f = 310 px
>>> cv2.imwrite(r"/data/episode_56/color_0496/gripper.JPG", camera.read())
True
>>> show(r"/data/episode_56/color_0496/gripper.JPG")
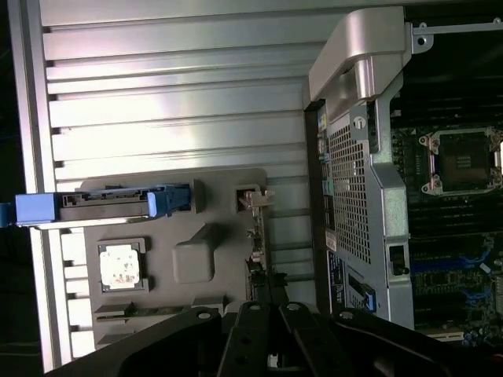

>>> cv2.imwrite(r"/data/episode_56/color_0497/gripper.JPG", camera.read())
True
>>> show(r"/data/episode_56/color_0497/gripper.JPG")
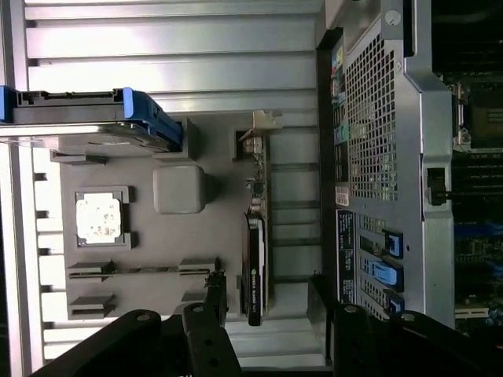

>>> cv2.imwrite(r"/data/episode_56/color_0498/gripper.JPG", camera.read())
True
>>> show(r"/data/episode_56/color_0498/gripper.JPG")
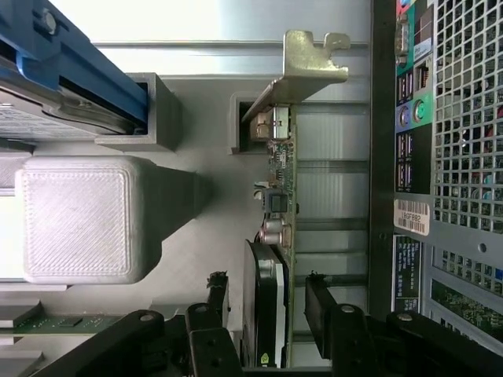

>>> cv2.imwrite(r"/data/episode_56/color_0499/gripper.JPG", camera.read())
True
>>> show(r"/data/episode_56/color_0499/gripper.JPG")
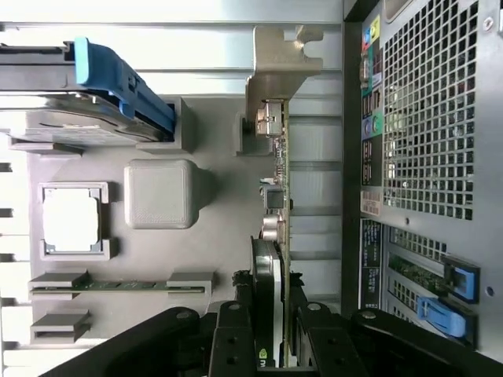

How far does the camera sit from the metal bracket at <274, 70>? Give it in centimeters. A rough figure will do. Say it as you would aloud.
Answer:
eleven centimetres
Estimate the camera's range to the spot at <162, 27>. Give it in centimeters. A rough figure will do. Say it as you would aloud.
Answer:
twenty-six centimetres
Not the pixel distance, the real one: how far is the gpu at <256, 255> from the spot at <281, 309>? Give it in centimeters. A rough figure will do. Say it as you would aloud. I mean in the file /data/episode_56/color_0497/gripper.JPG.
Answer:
twelve centimetres
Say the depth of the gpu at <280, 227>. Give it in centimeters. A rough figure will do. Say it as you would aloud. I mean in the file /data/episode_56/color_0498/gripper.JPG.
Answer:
fourteen centimetres
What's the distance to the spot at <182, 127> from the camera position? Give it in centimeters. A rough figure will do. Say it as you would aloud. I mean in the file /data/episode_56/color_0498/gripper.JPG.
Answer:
twenty-one centimetres
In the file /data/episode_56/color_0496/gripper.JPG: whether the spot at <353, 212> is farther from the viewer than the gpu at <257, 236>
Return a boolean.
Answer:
false
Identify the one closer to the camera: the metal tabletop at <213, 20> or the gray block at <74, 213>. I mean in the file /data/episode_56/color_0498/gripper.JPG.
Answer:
the gray block
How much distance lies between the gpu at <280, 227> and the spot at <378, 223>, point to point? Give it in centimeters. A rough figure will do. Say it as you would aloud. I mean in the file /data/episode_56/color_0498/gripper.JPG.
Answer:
nine centimetres
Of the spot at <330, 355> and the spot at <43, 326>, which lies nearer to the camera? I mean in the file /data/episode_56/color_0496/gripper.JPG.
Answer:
the spot at <330, 355>
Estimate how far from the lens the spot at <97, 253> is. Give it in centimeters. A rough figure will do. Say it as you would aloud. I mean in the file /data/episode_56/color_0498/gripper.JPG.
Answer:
seven centimetres
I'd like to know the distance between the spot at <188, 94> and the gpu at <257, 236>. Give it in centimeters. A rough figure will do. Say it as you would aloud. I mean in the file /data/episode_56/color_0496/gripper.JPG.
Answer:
nineteen centimetres
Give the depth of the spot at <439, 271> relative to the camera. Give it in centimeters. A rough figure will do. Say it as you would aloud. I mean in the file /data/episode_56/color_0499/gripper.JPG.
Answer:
sixteen centimetres
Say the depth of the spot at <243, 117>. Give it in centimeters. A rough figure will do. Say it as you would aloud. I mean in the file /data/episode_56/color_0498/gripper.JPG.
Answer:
seventeen centimetres
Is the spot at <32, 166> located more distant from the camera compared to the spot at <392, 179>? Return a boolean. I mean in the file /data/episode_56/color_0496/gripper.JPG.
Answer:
true
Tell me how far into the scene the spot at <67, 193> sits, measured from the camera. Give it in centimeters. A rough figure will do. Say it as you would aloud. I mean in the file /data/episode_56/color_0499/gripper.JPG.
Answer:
twenty-five centimetres
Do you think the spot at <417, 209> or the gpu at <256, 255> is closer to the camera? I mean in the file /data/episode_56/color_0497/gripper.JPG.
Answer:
the spot at <417, 209>
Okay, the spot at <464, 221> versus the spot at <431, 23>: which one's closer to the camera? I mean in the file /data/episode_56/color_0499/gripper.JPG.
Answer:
the spot at <464, 221>
